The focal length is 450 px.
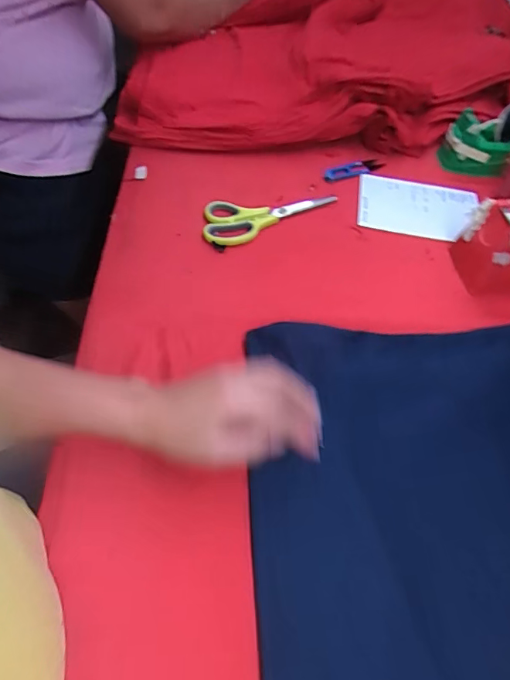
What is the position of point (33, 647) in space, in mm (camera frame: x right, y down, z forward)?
(-127, 177, 258)

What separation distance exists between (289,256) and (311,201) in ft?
0.356

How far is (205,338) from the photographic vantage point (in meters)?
0.472

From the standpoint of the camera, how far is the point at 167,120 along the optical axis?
2.044ft

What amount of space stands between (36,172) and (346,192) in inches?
18.44

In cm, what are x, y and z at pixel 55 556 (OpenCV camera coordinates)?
(-15.9, 17.3, 35.9)

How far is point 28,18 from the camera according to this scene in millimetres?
610

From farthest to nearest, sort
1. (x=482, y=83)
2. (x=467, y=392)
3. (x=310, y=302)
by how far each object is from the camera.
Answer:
(x=482, y=83), (x=310, y=302), (x=467, y=392)

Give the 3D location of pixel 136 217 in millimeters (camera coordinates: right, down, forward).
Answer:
(-148, -153, 562)

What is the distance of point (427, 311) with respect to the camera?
52.7cm

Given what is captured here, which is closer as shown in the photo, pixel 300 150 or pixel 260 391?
pixel 260 391

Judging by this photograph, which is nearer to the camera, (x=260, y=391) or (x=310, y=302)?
(x=260, y=391)

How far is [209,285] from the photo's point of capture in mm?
507

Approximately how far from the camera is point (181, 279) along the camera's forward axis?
1.677 ft

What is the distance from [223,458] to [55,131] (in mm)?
585

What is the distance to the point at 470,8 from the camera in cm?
80.2

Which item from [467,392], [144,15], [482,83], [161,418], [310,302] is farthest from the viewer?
[482,83]

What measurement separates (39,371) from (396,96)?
0.587 meters

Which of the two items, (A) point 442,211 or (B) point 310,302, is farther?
(A) point 442,211

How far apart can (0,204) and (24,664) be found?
2.047 ft

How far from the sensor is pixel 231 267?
1.716ft

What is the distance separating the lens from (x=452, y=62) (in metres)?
0.873

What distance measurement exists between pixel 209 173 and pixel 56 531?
0.471m
